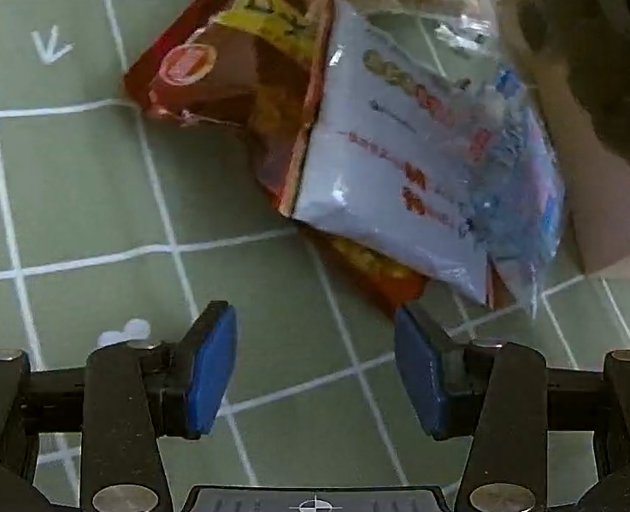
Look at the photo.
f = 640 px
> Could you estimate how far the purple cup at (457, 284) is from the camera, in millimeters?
purple cup not visible
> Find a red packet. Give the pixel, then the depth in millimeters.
(226, 67), 198 mm
